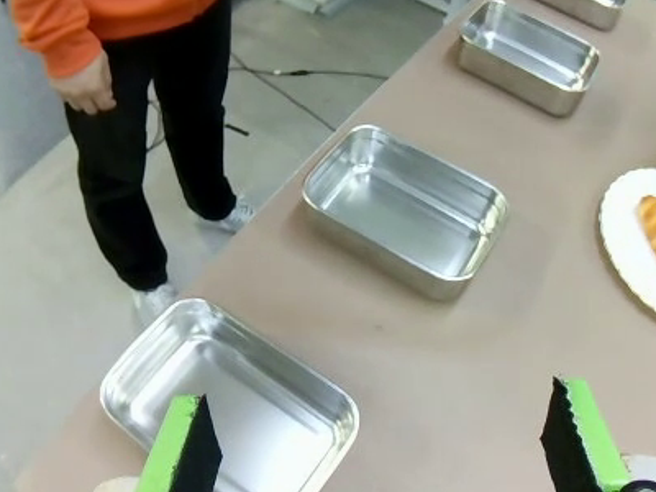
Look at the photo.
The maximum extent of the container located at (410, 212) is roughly 7.3 inches.
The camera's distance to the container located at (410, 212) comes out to 24.1 inches.
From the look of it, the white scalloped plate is 23.5 inches from the camera.
